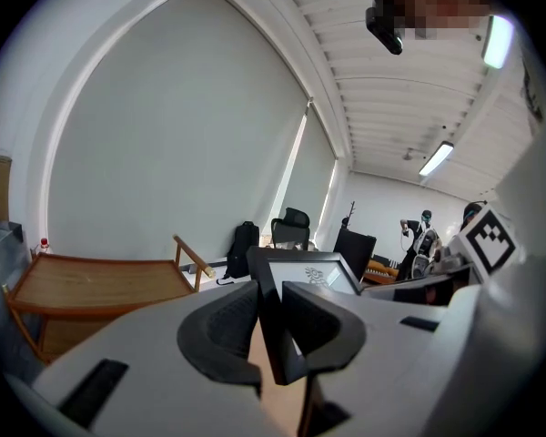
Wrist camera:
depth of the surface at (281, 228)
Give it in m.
~1.34 m
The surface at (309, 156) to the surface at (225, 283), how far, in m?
~1.98 m
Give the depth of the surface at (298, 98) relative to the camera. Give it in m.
~1.37 m
